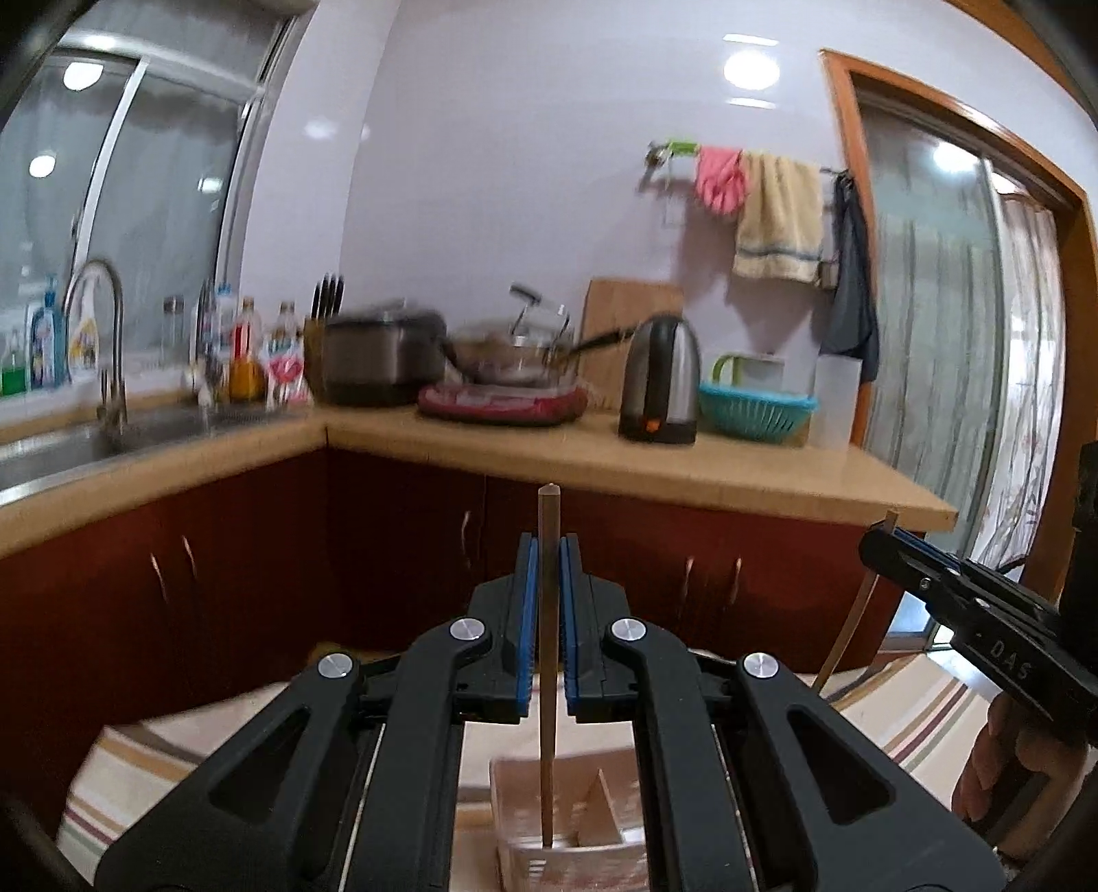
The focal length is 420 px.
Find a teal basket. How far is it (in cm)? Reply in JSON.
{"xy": [760, 416], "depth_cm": 77.2}
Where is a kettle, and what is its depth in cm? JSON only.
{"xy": [665, 364], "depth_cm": 67.3}
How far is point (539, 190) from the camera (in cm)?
108.0
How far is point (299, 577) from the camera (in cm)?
68.0
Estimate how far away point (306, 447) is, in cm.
68.4
